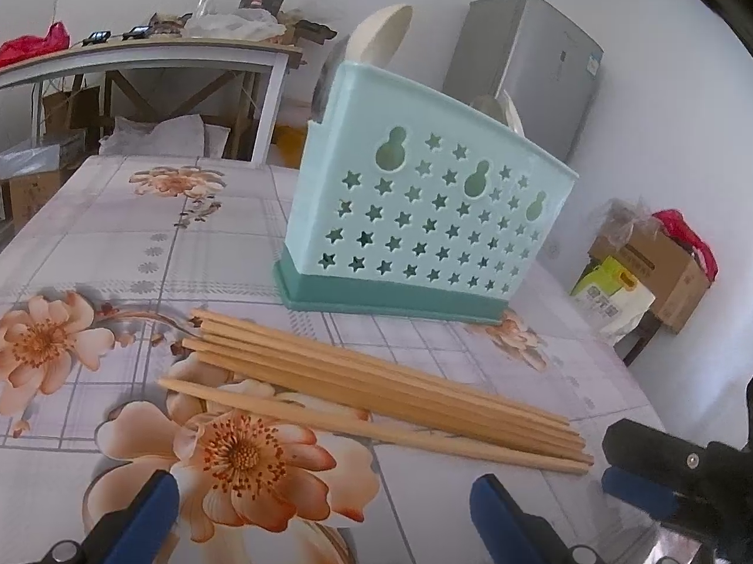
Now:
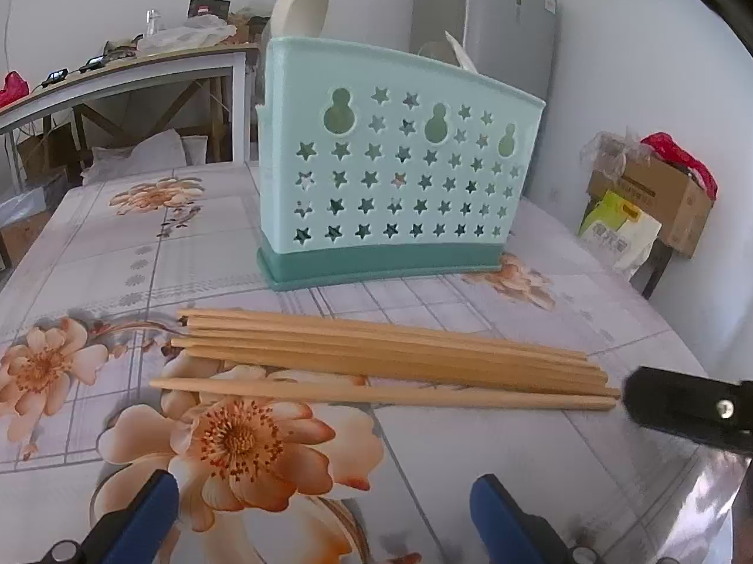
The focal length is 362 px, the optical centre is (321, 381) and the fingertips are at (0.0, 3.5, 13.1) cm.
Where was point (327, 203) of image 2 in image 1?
[358, 234]
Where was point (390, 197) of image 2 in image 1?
[418, 240]
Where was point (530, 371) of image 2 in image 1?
[516, 429]
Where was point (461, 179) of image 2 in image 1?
[486, 235]
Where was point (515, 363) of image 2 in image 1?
[504, 420]
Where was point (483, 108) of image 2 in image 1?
[522, 172]
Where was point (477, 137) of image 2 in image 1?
[509, 198]
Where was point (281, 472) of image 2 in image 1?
[282, 494]
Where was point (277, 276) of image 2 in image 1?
[293, 294]
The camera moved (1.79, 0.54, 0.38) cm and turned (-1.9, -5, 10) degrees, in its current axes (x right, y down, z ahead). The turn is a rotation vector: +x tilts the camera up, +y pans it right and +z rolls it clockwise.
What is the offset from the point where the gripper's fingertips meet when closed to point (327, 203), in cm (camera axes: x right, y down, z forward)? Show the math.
Match in image 1: (358, 234)
Lens distortion: large, but it mostly cancels out here
Without the rotation = (358, 234) rotated by (1.9, 5, -10) degrees = (363, 211)
Disparity in x = 363 - 327 = 36 px
Pixels from centre = 363 - 321 = 42 px
Depth = (focal length * move right - pixels from centre * move ahead) / disparity = (362 * 1.79 - 42 * 0.38) / 36 = (647.98 - 15.96) / 36 = 632.02 / 36 = 17.6 cm
Right of the camera ~ 0.3 cm
Down from the camera ~ -9.5 cm
From the fingertips = (right, down, depth) - fingertips = (0.3, -9.5, 17.6) - (0.0, 3.5, 13.1) = (0.3, -13.0, 4.5) cm
Would closing now pinch that exact spot? no
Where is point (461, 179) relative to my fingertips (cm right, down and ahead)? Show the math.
Match in image 1: (486, 235)
Lens distortion: too large to triangulate
Depth ~ 18.4 cm
Right of the camera ~ 8.6 cm
Down from the camera ~ -12.4 cm
From the fingertips = (right, down, depth) - fingertips = (8.6, -12.4, 18.4) - (0.0, 3.5, 13.1) = (8.6, -15.9, 5.3) cm
Would closing now pinch that exact spot? no
